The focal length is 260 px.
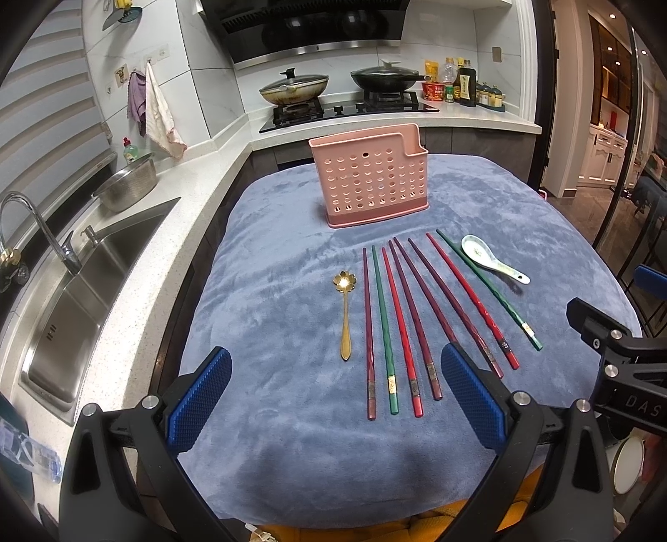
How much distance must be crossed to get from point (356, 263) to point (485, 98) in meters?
1.386

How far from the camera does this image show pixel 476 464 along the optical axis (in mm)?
156

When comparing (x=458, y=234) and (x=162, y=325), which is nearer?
(x=162, y=325)

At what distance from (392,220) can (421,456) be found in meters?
0.358

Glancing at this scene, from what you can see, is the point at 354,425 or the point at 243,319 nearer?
the point at 354,425

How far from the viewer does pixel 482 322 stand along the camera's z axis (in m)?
0.263

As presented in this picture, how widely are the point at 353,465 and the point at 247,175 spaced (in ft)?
2.869

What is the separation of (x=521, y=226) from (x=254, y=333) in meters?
0.459

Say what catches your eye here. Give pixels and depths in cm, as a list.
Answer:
- pink holder (369, 177): 38.3 cm
- small gold spoon (345, 316): 30.2 cm
- blue cloth (291, 271): 37.3 cm

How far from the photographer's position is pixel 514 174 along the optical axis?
38.98 inches

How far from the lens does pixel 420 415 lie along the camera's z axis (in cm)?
20.6

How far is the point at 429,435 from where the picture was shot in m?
0.190

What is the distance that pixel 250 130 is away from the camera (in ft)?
3.307

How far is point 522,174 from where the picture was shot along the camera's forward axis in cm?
98.7

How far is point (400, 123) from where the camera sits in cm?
83.0

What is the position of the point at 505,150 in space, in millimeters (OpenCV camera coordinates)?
(800, -560, 898)

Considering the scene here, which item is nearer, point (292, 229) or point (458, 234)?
point (458, 234)

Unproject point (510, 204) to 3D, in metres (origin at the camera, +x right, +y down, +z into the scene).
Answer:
(0.346, -0.131, 0.405)
